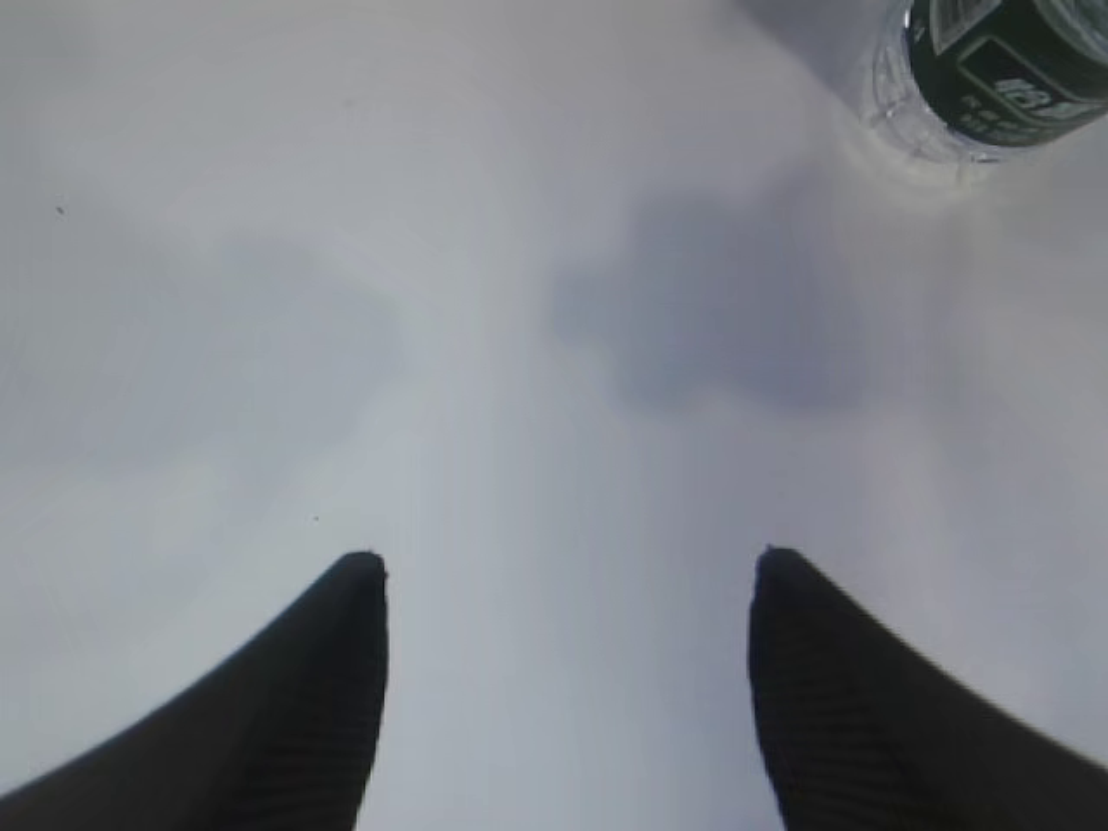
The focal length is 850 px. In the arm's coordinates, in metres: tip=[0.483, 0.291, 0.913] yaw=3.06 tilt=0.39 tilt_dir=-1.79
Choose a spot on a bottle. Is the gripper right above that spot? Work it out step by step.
Bottle: at (982, 82)
Spot straight below the gripper: (538, 499)
Error right in the image ≈ 0.107 m
Error up in the image ≈ 0.109 m
Image right, in the arm's axes = (cos(yaw), sin(yaw)) = (cos(3.06), sin(3.06)) = (-0.997, 0.082)
Image up, in the arm's axes = (-sin(yaw), cos(yaw)) = (-0.082, -0.997)
Move = error right × image right + error up × image up = 0.107 × (-0.997, 0.082) + 0.109 × (-0.082, -0.997) = (-0.116, -0.100) m
New position = tip + move = (0.483, 0.291) + (-0.116, -0.100) = (0.367, 0.191) m
Distance to move = √((-0.116)² + (-0.100)²) = 0.153 m
Lined up (within 0.02 m)? 0.153 ≥ 0.02, so no
